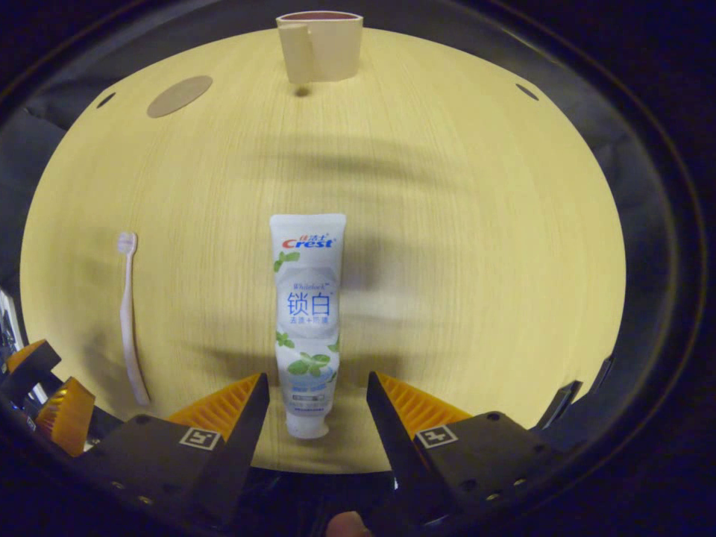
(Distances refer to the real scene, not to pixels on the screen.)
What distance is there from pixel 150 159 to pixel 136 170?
0.018m

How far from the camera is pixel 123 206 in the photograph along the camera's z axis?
0.123m

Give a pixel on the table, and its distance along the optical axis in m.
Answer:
[469,247], 0.154 m

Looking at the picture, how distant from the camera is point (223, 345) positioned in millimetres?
130

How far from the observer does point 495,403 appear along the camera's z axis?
0.505 feet

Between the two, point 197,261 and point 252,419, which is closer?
point 252,419

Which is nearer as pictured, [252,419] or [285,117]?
[252,419]

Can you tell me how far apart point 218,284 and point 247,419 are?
0.309ft

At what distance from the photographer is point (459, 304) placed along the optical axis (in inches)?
5.98

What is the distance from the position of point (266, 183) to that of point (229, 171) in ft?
0.107

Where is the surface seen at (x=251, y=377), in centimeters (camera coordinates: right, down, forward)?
(-5.7, 7.0, 11.2)

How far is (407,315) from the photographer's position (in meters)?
0.147

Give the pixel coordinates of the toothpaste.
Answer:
[308,312]

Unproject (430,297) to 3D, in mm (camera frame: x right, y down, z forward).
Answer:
(48, 20, 150)

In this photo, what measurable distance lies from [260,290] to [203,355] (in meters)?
0.069

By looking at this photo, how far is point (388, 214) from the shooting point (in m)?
0.149

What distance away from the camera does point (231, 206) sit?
13.7 centimetres

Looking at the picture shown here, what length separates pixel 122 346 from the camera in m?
0.114
